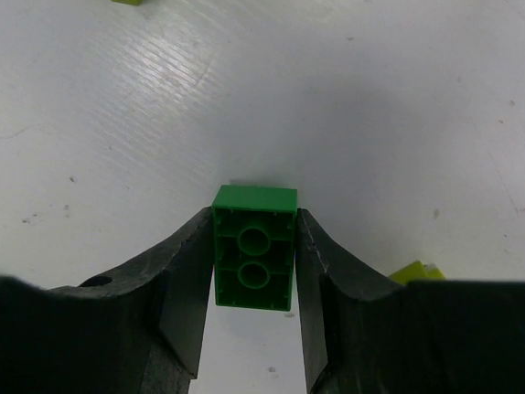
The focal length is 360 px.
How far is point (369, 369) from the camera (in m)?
0.05
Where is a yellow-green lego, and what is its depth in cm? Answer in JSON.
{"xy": [416, 271], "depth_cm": 15.3}
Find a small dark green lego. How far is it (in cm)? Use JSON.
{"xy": [253, 216], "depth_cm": 13.6}
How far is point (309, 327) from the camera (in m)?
0.09
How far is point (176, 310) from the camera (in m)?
0.09
